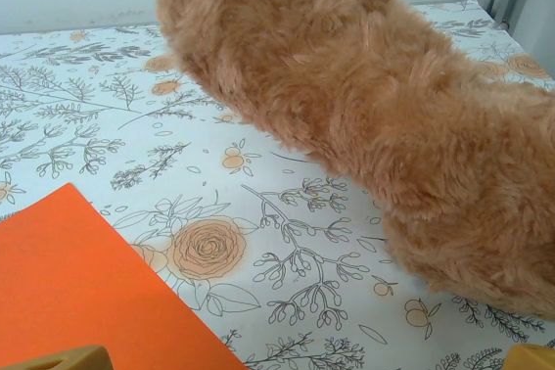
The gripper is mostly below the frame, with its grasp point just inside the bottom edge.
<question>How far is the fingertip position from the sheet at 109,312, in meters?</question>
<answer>0.121 meters.</answer>
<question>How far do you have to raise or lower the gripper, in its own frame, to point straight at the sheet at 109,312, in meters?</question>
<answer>Down: 0.041 meters.</answer>
